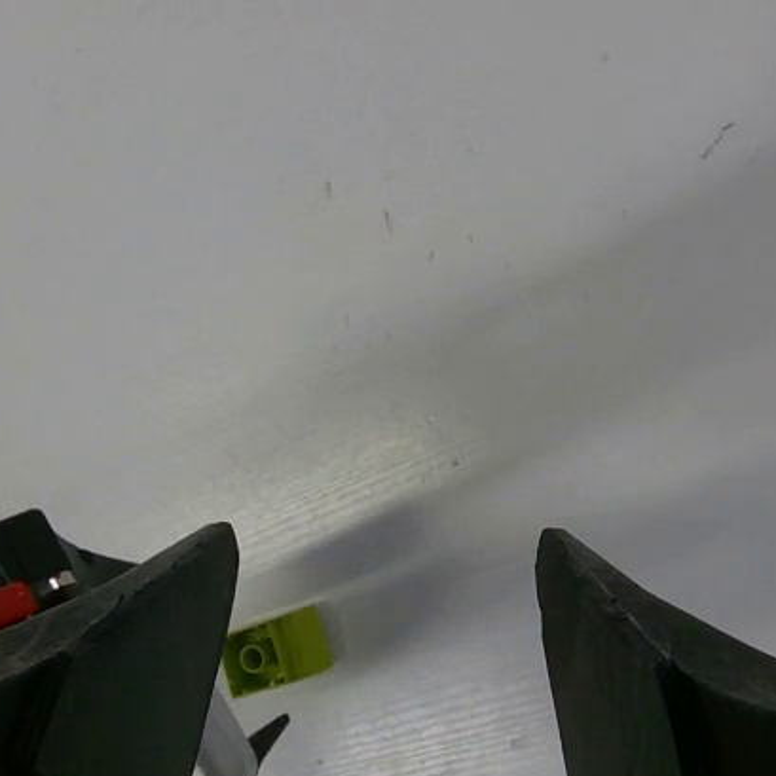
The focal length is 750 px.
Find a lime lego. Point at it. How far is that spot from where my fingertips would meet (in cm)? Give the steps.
Where the fingertips would meet: at (383, 543), depth: about 14.9 cm
Lime lego: at (277, 651), depth: about 34.9 cm
Forward = object depth - fingertip depth = 34.9 - 14.9 = 20.0 cm
Right of the fingertips: about -5.6 cm
Down from the fingertips: about 7.5 cm
Total distance = sqrt(forward^2 + right^2 + down^2) = sqrt(20.0^2 + (-5.6)^2 + 7.5^2) = 22.1 cm
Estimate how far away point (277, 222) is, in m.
0.379
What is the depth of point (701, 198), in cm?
32.1
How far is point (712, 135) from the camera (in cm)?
32.1
